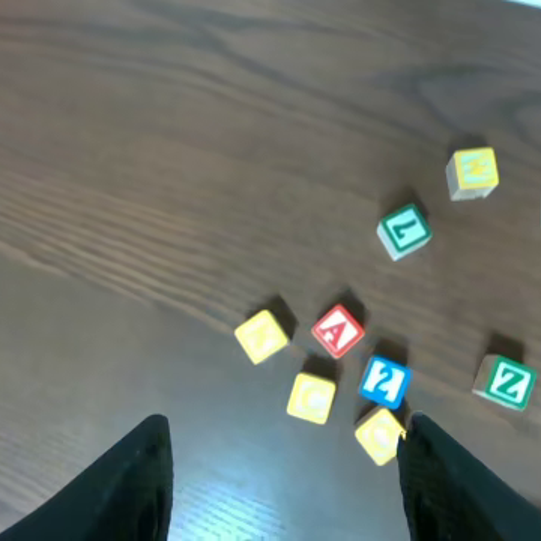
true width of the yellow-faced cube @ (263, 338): 3.2 cm.
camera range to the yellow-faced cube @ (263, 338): 36.8 cm.
